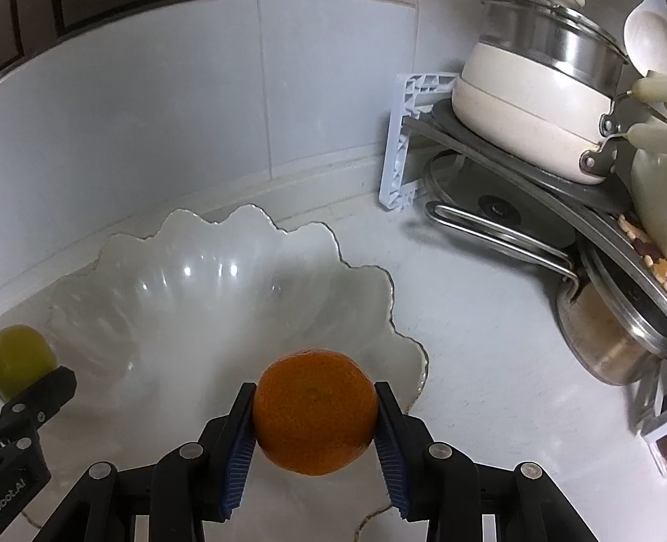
From the camera's viewpoint, the closer of the orange at (315, 411) and the rack at (510, 168) is the orange.
The segment joining the orange at (315, 411) and the rack at (510, 168) has a length of 23 cm.
The difference in camera distance, the point at (431, 232) minus the point at (235, 486), is 29 cm.
Between the point at (128, 209) and the point at (93, 430), the one lying at greater depth is the point at (128, 209).
The distance separating the point at (547, 425) and the point at (128, 209) is roughly 42 cm.
The vector from the point at (235, 486) to the point at (93, 430) has a length of 19 cm.
